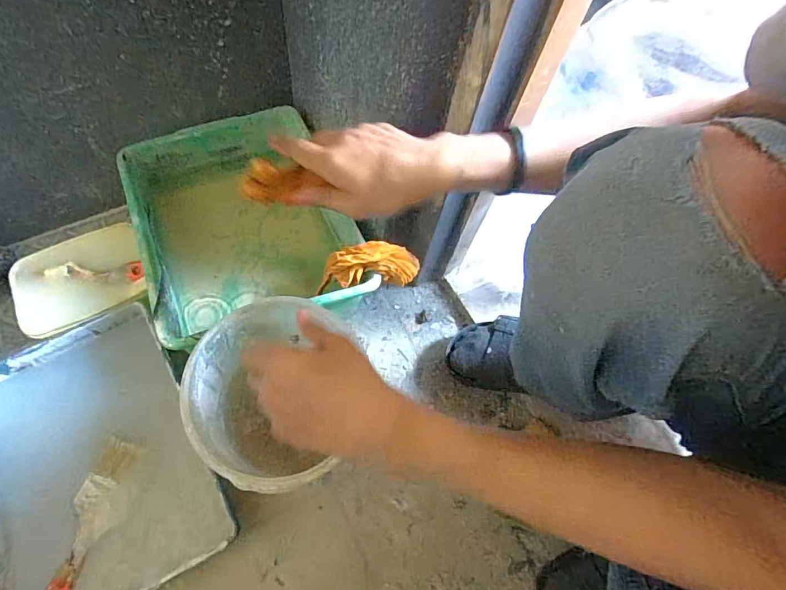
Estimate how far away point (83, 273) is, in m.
0.639
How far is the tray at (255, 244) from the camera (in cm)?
69.3
